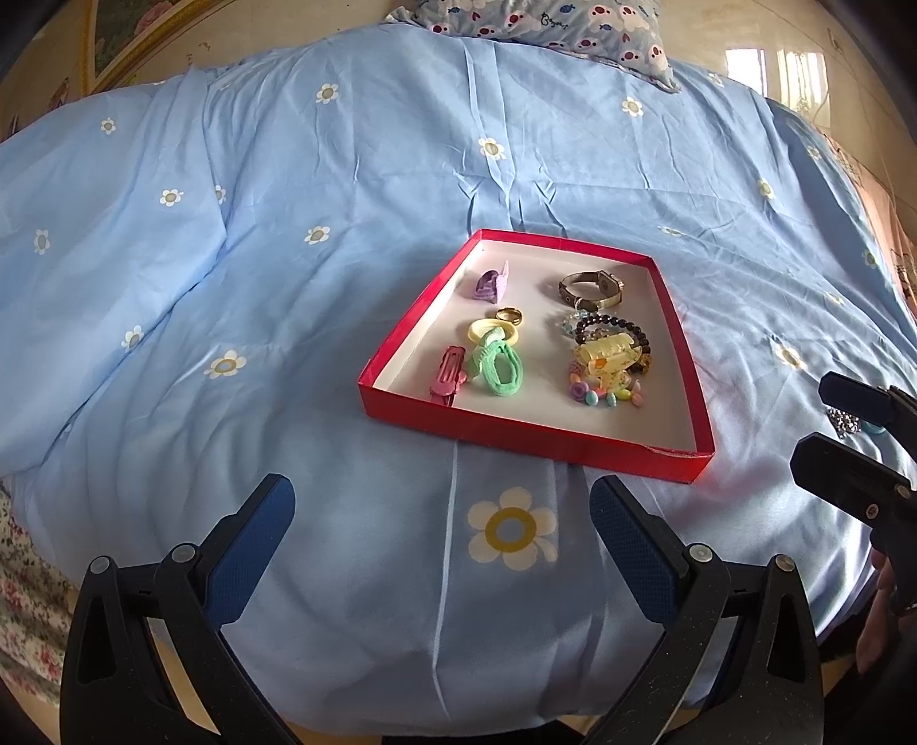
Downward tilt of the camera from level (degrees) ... 43
